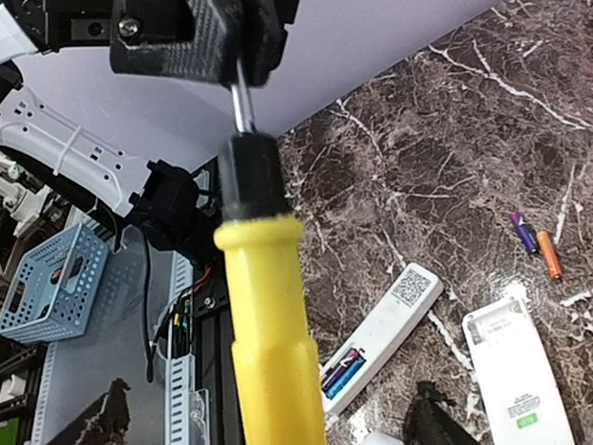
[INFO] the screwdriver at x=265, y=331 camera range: 80 mm
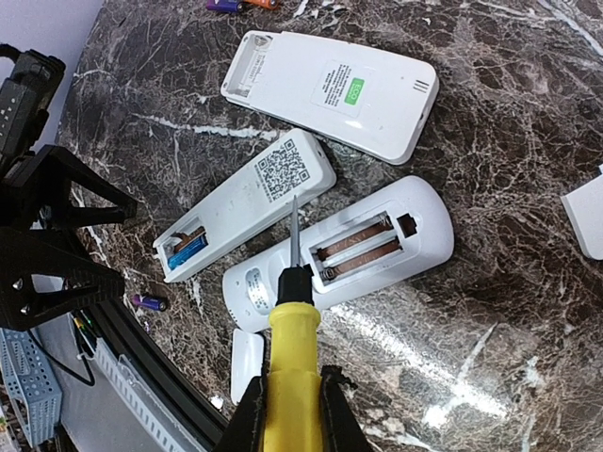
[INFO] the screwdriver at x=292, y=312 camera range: 105 mm
